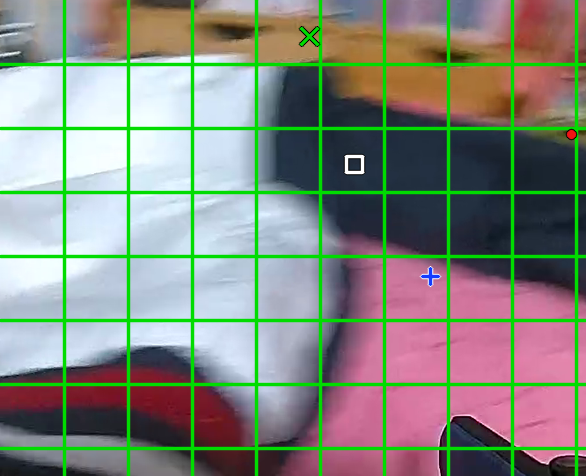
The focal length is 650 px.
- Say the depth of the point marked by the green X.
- 67.8 centimeters
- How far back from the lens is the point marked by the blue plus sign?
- 32.9 centimeters
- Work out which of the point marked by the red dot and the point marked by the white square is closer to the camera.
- The point marked by the white square
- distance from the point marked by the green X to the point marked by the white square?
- 34.1 centimeters
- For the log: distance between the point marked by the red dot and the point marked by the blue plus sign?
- 31.6 centimeters
